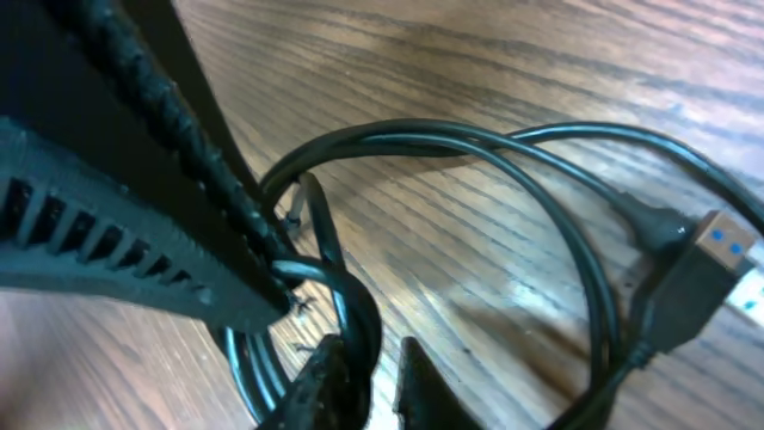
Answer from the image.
the plug at pixel <681, 296> z-depth:
10.0cm
length (the plug at pixel <681, 296>):
4.5cm
